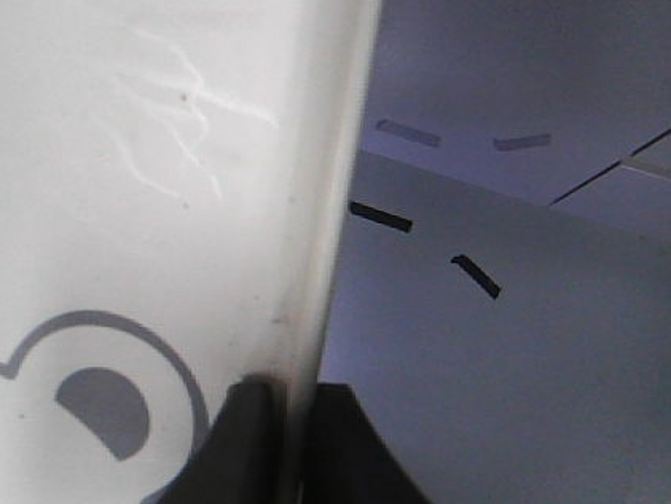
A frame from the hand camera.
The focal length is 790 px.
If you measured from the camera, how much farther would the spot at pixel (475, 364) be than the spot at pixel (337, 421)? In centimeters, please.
105 cm.
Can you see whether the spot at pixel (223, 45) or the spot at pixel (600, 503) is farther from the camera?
The spot at pixel (600, 503).
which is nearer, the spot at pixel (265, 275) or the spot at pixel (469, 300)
The spot at pixel (265, 275).
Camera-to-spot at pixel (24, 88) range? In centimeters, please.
13 cm.
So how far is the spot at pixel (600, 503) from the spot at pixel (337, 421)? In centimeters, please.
115 cm.
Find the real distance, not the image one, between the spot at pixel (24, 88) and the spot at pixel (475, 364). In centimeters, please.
107 cm.
